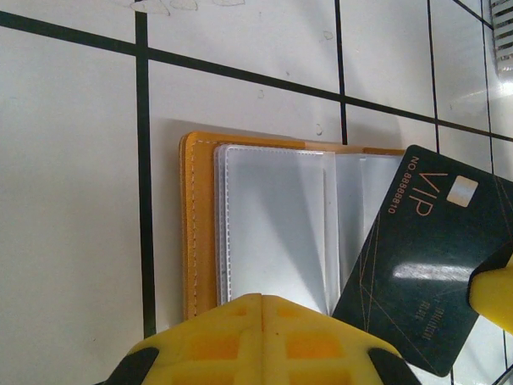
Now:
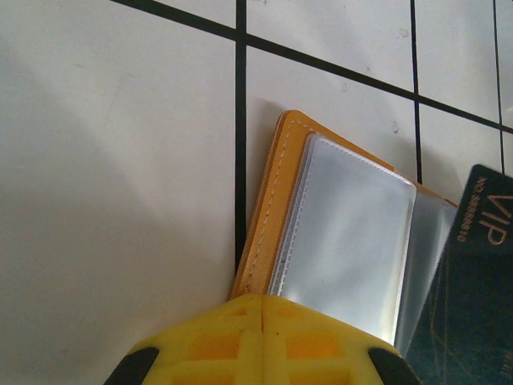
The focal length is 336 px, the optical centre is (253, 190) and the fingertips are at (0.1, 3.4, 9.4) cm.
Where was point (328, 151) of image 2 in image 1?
[239, 155]
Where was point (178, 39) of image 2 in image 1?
[68, 58]
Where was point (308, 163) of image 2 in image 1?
[222, 174]
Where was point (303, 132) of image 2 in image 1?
[209, 149]
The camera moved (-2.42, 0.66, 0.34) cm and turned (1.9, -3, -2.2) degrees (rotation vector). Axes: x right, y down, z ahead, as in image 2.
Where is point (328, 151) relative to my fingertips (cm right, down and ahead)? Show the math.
Same point in image 1: (239, 155)
Lens distortion: small
Corrected for the turn = (239, 155) rotated by (-1.9, 3, 2.2) degrees = (258, 166)
Disparity in x = 258 - 328 = -70 px
Pixels from centre = 258 - 253 = 5 px
Depth = (focal length · move right - pixels from centre · move ahead) / disparity = (336 · (-2.42) - 5 · 0.34) / (-70) = (-813.12 - 1.7) / (-70) = -814.82 / (-70) = 11.6 cm
Right of the camera = (x - centre x) · depth / focal length = (328 - 253) · 11.6 / 336 = 2.6 cm
Down from the camera = (y - centre y) · depth / focal length = (151 - 190) · 11.6 / 336 = -1.3 cm
From the fingertips = (right, down, depth) - fingertips = (2.6, -1.3, 11.6) - (0.1, 3.4, 9.4) = (2.5, -4.7, 2.2) cm
If I closed now, would that point be between the fingertips? no
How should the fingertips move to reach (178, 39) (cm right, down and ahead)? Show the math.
Same point in image 1: (68, 58)
Lens distortion: small
Corrected for the turn = (68, 58) rotated by (-1.9, 3, 2.2) degrees = (97, 68)
Disparity in x = 97 - 178 = -81 px
Pixels from centre = 97 - 253 = -156 px
Depth = (focal length · move right - pixels from centre · move ahead) / disparity = (336 · (-2.42) - (-156) · 0.34) / (-81) = (-813.12 - (-53.04)) / (-81) = -760.08 / (-81) = 9.4 cm
Right of the camera = (x - centre x) · depth / focal length = (178 - 253) · 9.4 / 336 = -2.1 cm
Down from the camera = (y - centre y) · depth / focal length = (39 - 190) · 9.4 / 336 = -4.2 cm
From the fingertips = (right, down, depth) - fingertips = (-2.1, -4.2, 9.4) - (0.1, 3.4, 9.4) = (-2.2, -7.6, 0.0) cm
If I closed now, would that point be between the fingertips? no
